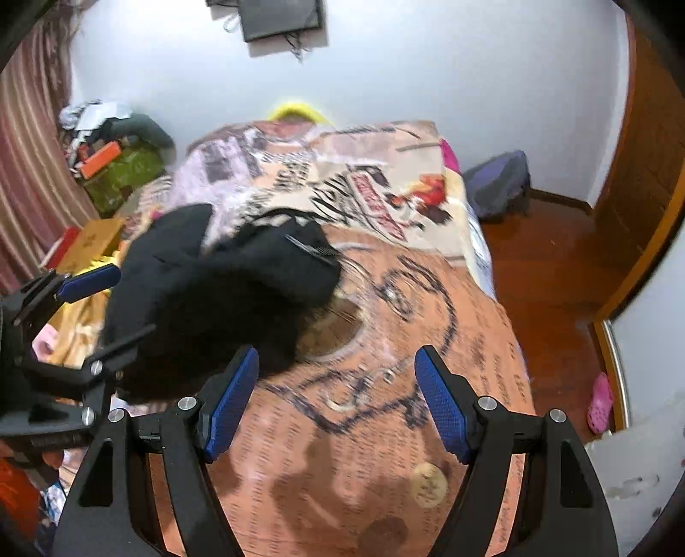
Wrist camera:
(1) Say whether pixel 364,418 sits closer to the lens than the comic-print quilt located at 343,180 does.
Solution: Yes
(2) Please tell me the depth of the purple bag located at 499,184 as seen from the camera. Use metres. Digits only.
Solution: 1.082
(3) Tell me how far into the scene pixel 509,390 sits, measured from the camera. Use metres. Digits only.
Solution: 0.222
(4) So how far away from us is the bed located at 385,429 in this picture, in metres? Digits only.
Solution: 0.193
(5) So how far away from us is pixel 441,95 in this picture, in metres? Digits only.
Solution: 1.030
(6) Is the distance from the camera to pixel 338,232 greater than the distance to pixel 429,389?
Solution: Yes
